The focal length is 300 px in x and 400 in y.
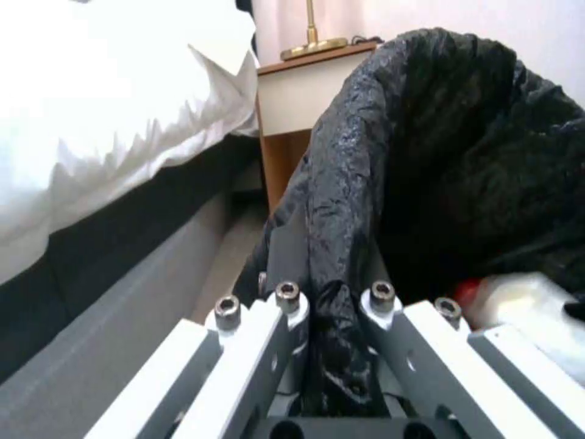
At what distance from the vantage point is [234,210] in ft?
4.31

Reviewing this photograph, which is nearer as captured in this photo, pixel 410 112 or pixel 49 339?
pixel 410 112

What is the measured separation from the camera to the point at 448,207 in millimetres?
209

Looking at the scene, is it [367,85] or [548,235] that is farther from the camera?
[548,235]

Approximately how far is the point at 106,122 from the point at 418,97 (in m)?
0.46

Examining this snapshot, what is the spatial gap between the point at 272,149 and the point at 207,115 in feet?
1.16

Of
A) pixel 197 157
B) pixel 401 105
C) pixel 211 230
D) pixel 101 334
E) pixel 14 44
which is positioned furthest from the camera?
pixel 211 230

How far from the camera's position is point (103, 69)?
1.523 feet

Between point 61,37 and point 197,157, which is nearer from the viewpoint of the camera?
point 61,37

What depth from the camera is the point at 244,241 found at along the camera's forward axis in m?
1.07

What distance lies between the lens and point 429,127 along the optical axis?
171 millimetres

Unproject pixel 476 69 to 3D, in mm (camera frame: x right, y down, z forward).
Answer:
(101, -62, 162)

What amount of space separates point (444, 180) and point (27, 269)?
0.49 metres

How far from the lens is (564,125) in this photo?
172 millimetres

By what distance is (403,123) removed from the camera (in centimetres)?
15.7

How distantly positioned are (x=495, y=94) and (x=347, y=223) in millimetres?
134

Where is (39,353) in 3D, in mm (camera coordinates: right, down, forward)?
(-347, 136, 400)

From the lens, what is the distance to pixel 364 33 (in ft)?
3.65

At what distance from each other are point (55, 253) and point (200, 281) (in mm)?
423

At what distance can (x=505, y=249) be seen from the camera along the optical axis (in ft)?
0.71

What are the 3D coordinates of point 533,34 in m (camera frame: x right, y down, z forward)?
(0.797, -0.464, 0.977)

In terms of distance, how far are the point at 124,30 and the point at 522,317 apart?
64.0 centimetres

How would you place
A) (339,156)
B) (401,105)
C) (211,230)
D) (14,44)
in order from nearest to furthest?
(339,156) < (401,105) < (14,44) < (211,230)
